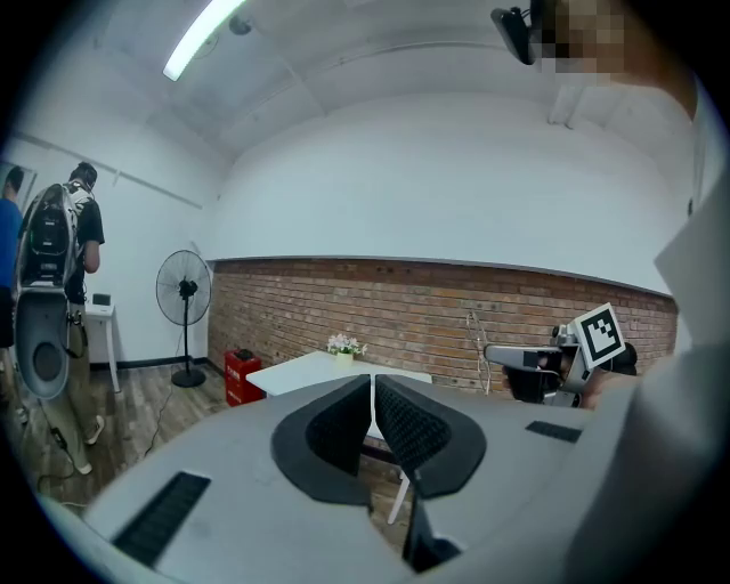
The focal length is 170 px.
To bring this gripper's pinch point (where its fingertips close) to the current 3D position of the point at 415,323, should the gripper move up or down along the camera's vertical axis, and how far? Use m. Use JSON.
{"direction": "down", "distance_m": 0.141}

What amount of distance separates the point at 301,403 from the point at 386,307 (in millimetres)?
1019

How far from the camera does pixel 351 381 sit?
3.78 inches

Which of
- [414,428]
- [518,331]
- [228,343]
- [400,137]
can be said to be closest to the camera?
[414,428]

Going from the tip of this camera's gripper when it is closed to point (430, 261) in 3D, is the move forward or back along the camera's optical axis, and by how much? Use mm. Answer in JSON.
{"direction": "forward", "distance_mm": 831}

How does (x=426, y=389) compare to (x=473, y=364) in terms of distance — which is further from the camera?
(x=473, y=364)

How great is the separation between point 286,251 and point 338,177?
2.248 feet

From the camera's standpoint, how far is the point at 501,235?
0.77 m

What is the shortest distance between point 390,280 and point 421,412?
3.405ft

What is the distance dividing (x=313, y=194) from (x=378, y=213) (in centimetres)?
59.7

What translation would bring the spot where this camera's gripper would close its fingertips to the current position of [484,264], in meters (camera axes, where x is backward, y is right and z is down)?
(-0.707, 0.618, -0.200)

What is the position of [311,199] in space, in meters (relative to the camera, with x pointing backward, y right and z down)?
(-1.204, -0.429, -0.715)

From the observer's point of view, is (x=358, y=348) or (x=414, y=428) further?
(x=358, y=348)

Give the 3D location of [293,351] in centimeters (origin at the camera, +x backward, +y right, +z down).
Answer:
(-126.1, -58.5, 48.2)

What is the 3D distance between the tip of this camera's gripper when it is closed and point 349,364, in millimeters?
955

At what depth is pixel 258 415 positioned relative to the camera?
0.183ft

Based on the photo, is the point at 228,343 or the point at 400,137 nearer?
the point at 400,137

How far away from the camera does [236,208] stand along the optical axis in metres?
1.59

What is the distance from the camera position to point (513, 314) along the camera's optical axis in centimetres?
82.3

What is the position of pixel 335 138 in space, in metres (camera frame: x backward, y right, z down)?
(-1.226, -0.282, -1.366)

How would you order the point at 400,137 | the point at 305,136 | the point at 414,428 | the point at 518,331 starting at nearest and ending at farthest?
the point at 414,428, the point at 518,331, the point at 400,137, the point at 305,136

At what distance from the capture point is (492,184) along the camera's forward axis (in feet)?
2.60

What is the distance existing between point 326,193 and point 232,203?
1490 mm

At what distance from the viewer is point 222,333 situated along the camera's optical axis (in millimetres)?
1628

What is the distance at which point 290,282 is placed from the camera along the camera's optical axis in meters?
1.35

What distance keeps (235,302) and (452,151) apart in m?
2.36

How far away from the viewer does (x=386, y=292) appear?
1088mm
